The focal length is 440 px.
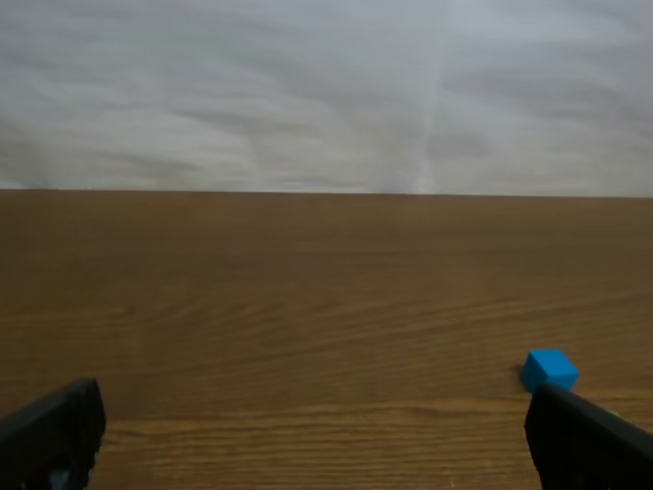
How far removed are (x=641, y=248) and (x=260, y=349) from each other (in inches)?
20.33

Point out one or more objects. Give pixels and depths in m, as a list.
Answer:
- blue cube [550, 368]: 0.332 m

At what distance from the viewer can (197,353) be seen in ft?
1.13

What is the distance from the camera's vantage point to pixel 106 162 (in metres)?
0.58

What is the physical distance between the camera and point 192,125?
578 mm

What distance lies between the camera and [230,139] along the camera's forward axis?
59.6 cm

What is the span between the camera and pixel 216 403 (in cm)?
30.6

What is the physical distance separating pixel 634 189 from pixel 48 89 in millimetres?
877

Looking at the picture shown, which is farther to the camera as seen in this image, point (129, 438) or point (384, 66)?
point (384, 66)

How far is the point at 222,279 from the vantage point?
436 millimetres

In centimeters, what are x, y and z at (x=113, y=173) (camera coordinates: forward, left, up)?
(59.1, 29.1, 9.8)

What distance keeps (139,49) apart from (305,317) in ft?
1.27

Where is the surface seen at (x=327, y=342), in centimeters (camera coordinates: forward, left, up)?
(37.1, 0.0, -8.2)

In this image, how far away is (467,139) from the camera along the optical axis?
2.124 ft

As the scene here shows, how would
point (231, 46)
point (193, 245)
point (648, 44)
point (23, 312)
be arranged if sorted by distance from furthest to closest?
point (648, 44)
point (231, 46)
point (193, 245)
point (23, 312)

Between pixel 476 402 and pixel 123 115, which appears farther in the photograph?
pixel 123 115

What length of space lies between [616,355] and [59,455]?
1.423 ft

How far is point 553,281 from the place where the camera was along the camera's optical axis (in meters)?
0.49
